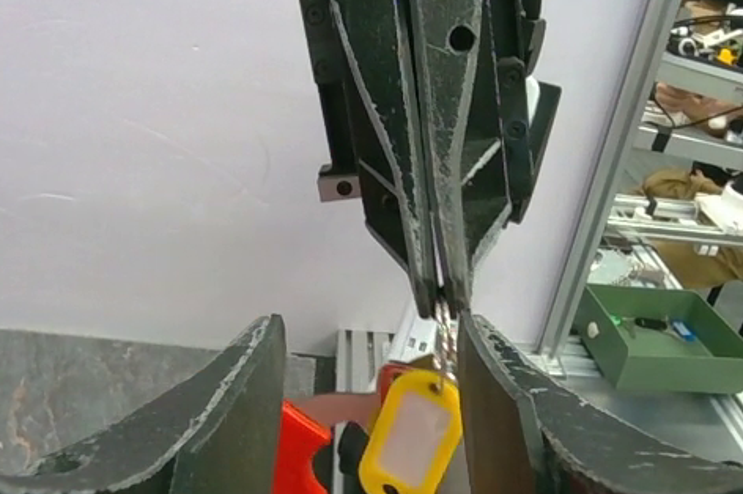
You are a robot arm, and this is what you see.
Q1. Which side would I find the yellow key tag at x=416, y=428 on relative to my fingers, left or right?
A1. Right.

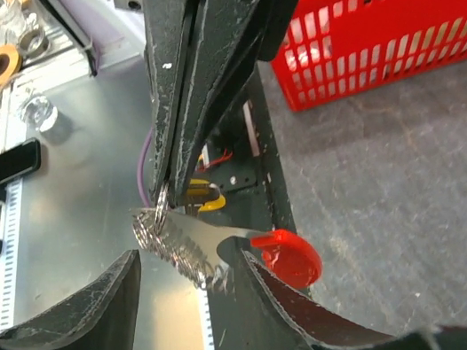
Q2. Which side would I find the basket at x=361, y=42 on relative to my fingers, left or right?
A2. Right.

